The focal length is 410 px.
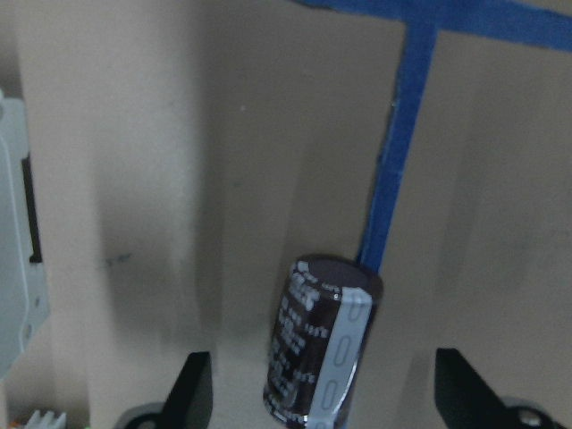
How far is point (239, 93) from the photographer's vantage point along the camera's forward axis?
4.84 inches

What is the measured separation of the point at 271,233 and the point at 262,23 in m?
0.064

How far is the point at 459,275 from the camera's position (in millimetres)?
149

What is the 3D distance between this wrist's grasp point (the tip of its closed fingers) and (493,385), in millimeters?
72

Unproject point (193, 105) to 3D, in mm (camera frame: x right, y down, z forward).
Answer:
(-29, -32, 123)

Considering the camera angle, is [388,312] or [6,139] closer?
[6,139]

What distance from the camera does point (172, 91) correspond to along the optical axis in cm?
12.2

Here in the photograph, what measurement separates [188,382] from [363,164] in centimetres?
8.7

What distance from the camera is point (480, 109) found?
0.425 feet

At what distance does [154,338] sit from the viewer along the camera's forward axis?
5.86 inches

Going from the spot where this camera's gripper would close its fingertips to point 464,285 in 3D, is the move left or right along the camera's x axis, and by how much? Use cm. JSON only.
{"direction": "right", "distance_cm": 5.2}

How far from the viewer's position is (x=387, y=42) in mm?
121

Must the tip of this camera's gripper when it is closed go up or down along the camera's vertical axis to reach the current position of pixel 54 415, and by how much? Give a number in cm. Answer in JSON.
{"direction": "down", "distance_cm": 1.9}

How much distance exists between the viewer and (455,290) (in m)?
0.151

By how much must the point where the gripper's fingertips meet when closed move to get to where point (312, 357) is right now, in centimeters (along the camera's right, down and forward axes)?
(-0.5, -1.5, -3.7)

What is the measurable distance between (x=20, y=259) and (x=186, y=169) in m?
0.057

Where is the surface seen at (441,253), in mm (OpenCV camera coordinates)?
(53, 14, 145)

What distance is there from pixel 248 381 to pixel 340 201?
78 mm

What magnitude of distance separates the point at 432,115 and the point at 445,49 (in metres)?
0.019

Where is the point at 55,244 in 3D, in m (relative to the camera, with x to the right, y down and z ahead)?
(-0.076, 0.010, 0.135)

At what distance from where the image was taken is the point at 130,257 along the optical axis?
5.43 inches

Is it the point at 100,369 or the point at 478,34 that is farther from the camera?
the point at 100,369

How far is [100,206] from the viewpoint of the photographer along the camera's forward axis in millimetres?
132

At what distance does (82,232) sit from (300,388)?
0.280ft

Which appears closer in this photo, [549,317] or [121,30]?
[121,30]
